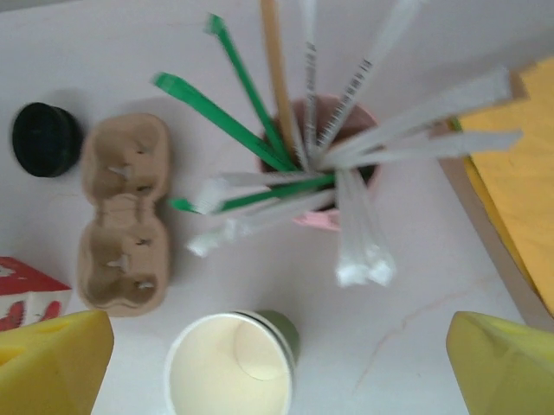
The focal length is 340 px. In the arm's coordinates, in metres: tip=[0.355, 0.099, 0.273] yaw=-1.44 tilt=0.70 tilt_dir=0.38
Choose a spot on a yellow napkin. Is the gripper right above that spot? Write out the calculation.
Yellow napkin: at (512, 181)
Going straight down, the gripper lands at: (331, 292)
Error right in the picture: about 0.151 m
Error up in the picture: about 0.092 m
Picture right, in the arm's axes = (cos(yaw), sin(yaw)) = (cos(-1.44), sin(-1.44)) = (0.130, -0.991)
Picture up, in the arm's axes = (-sin(yaw), cos(yaw)) = (0.991, 0.130)
Move = error right * picture right + error up * picture up = 0.151 * (0.130, -0.991) + 0.092 * (0.991, 0.130) = (0.111, -0.138) m
New position = tip + move = (0.355, 0.099) + (0.111, -0.138) = (0.466, -0.039) m
Length of the move = sqrt(0.111^2 + (-0.138)^2) = 0.177 m
Lined up (within 0.02 m)? 0.177 >= 0.02, so no
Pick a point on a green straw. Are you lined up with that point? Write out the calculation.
Green straw: at (168, 82)
Going straight down, the gripper lands at: (331, 292)
Error right in the picture: about -0.084 m
Error up in the picture: about 0.130 m
Picture right, in the arm's axes = (cos(yaw), sin(yaw)) = (cos(-1.44), sin(-1.44)) = (0.130, -0.991)
Picture up, in the arm's axes = (-sin(yaw), cos(yaw)) = (0.991, 0.130)
Move = error right * picture right + error up * picture up = -0.084 * (0.130, -0.991) + 0.130 * (0.991, 0.130) = (0.118, 0.100) m
New position = tip + move = (0.355, 0.099) + (0.118, 0.100) = (0.473, 0.199) m
Length of the move = sqrt(0.118^2 + 0.100^2) = 0.155 m
Lined up (within 0.02 m)? 0.155 >= 0.02, so no
